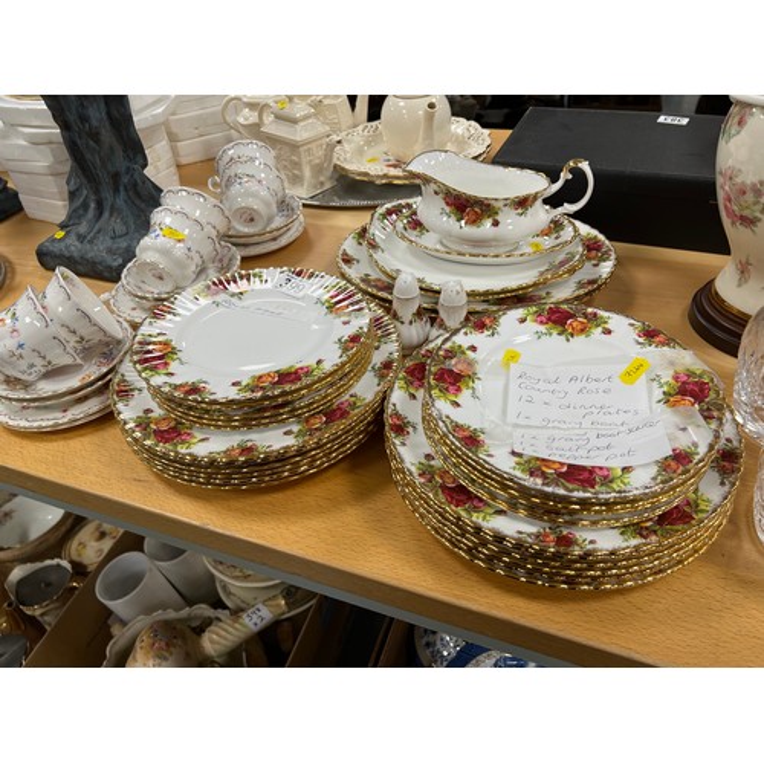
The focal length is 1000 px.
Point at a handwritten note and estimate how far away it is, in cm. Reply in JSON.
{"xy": [596, 443], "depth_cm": 77.0}
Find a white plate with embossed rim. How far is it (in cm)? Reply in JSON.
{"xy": [535, 529], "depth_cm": 75.3}
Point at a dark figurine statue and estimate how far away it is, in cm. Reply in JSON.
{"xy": [100, 187], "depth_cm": 113.0}
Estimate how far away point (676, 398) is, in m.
0.796
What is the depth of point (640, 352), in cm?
83.8
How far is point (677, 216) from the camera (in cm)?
108.9
